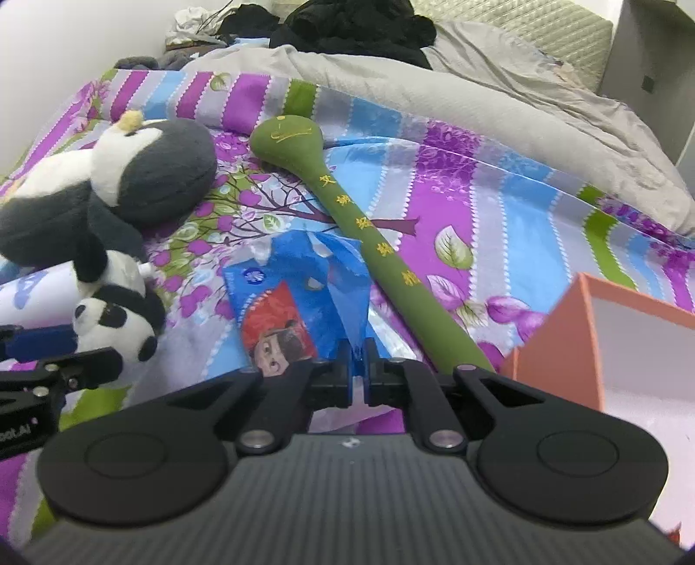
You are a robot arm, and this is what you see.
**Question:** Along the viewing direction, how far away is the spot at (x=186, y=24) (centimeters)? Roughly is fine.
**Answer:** 110

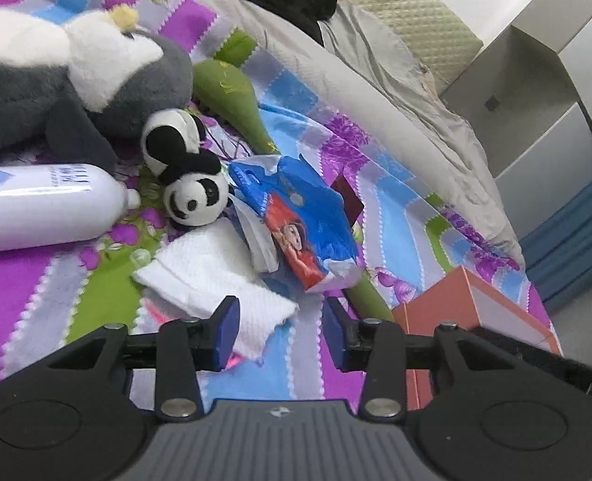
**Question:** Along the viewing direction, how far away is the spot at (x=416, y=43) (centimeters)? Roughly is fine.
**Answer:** 157

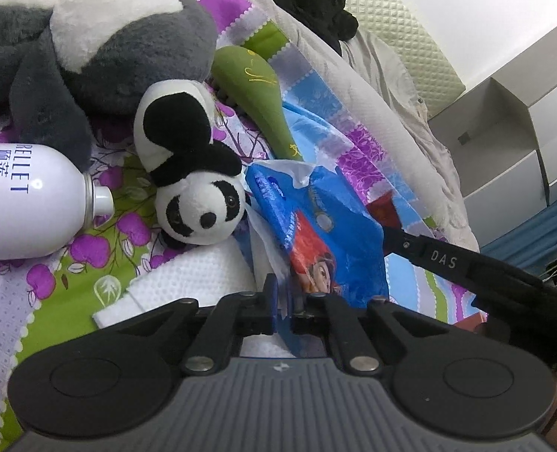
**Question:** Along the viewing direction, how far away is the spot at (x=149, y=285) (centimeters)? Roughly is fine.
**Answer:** 15

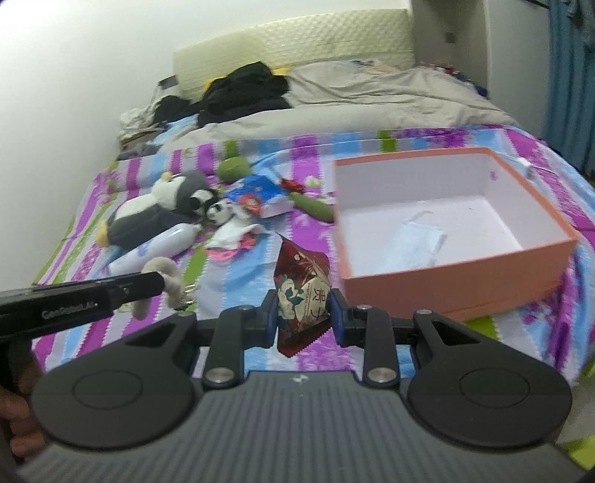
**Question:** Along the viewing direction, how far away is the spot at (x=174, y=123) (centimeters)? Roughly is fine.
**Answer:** 162

